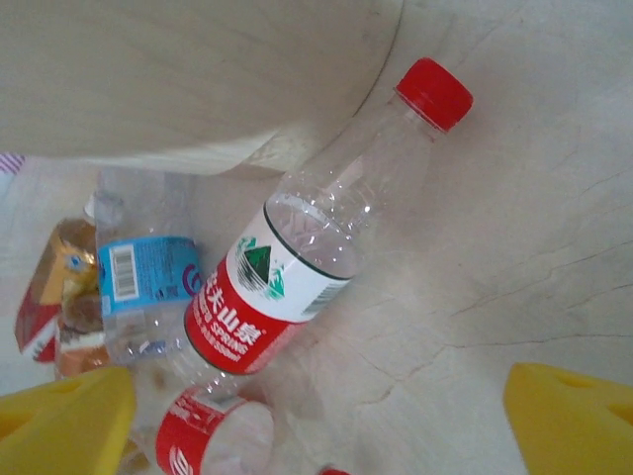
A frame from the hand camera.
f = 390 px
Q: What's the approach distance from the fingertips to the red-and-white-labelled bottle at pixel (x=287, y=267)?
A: 9.4 cm
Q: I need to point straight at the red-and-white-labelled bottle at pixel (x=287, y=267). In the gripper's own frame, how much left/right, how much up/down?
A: 1.4 cm to the left; 2.2 cm down
